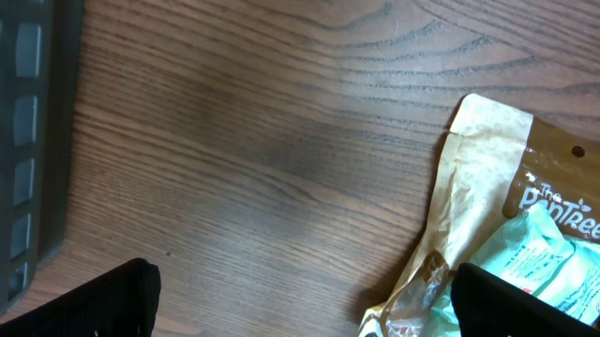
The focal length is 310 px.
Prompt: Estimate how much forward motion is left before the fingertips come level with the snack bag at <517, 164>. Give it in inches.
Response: 4 inches

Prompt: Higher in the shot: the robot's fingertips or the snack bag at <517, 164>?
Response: The snack bag at <517, 164>

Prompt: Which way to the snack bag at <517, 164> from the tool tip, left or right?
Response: Right

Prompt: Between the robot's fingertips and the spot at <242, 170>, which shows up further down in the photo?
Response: The robot's fingertips

